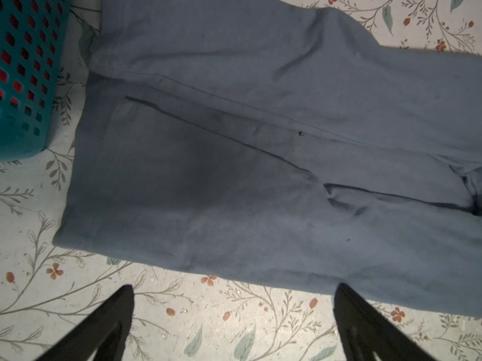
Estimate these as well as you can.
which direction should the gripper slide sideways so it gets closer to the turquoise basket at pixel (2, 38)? left
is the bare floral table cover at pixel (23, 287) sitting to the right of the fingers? Nope
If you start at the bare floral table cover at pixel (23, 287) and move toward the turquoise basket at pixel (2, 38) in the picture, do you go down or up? up
